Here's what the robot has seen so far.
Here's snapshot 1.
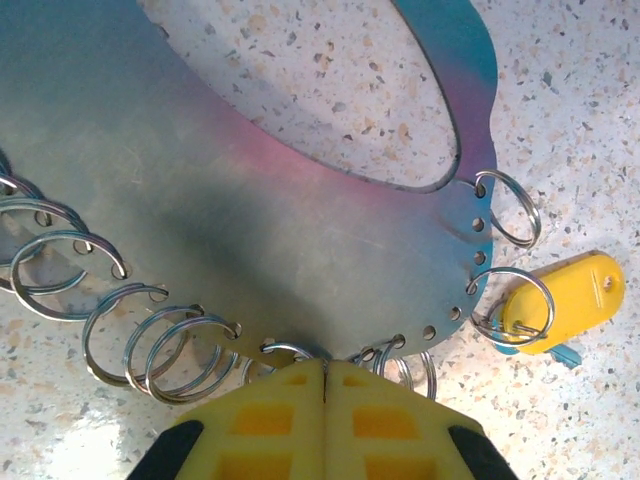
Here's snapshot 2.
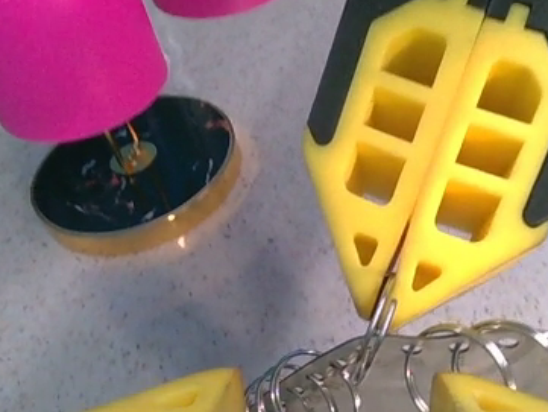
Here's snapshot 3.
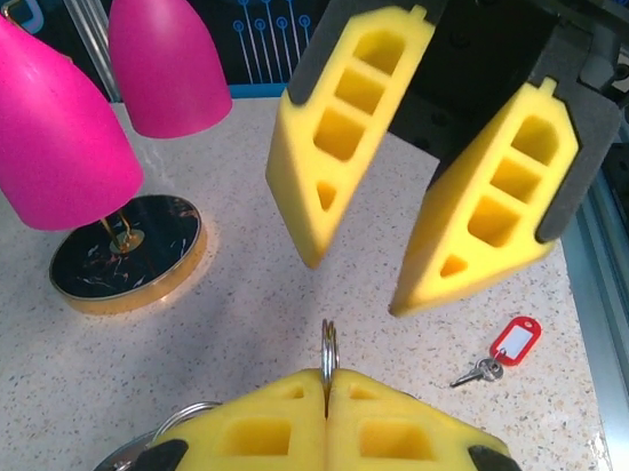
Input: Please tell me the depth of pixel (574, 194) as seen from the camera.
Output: 10.5cm
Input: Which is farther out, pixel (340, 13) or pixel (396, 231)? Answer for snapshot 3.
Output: pixel (396, 231)
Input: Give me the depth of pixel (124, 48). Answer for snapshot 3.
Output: 31.0cm
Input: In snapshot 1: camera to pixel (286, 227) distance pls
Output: 10.0cm
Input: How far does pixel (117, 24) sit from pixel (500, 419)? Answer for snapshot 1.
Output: 15.1cm
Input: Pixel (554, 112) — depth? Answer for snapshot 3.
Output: 10.6cm
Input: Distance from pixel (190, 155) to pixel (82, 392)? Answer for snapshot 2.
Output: 17.6cm
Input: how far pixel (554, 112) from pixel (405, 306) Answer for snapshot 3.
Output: 5.9cm
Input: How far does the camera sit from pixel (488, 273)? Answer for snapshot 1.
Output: 11.5cm
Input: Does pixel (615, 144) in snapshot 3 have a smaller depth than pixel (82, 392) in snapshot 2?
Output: no
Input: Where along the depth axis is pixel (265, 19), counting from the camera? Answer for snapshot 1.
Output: 9.6cm
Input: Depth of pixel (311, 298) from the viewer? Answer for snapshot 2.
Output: 35.5cm
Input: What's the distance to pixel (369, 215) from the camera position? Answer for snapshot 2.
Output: 11.3cm
